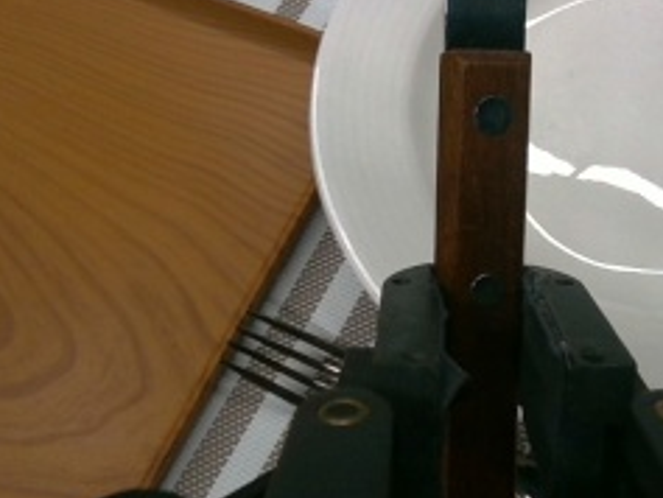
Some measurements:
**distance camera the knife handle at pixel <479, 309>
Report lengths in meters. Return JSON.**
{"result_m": 0.090}

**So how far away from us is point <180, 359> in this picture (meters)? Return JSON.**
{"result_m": 0.209}

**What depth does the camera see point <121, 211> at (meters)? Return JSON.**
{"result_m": 0.234}

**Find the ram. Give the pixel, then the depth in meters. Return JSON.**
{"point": null, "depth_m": null}

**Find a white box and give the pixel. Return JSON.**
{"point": null}

